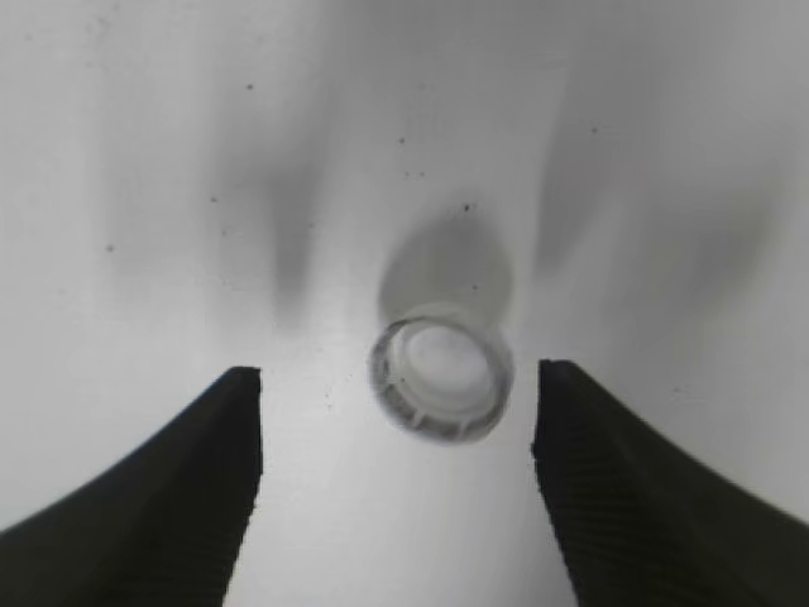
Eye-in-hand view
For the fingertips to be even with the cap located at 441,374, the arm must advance 2.1 cm.
